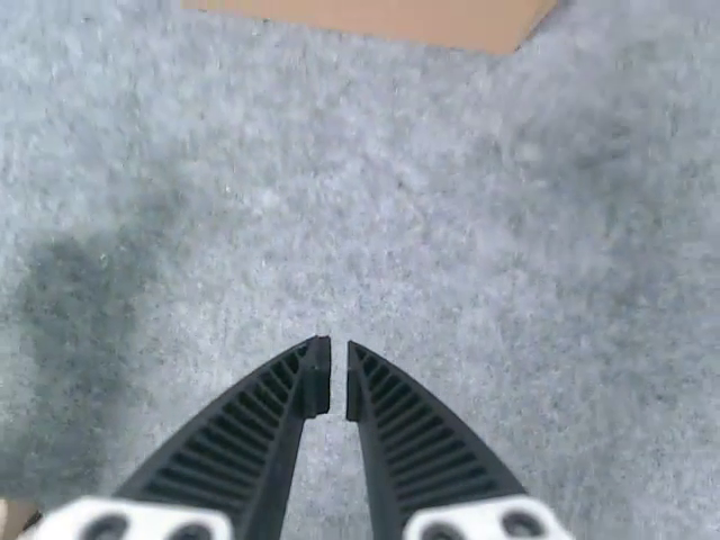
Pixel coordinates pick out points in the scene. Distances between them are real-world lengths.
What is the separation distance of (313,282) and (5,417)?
0.194 metres

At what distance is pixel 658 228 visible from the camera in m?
0.278

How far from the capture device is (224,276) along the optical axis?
28.6 cm

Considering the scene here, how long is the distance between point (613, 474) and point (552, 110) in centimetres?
20.4

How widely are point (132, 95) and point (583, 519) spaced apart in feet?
1.135

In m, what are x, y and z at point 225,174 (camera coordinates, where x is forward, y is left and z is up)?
(0.285, 0.081, 0.053)

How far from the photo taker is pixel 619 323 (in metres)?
0.280

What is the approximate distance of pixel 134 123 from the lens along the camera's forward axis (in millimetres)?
285

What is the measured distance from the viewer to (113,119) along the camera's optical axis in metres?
0.285

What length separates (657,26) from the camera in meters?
0.275

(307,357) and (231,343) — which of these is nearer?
(307,357)

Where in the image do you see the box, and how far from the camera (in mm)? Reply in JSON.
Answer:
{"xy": [371, 17], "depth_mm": 262}

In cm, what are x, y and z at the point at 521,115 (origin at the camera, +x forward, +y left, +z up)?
(27.9, -8.2, 8.5)

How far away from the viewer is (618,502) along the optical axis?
0.930 feet

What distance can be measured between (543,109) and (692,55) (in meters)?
0.085

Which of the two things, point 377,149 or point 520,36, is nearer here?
point 520,36

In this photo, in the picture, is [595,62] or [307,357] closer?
[307,357]

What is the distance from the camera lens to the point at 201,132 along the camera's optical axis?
0.284 meters
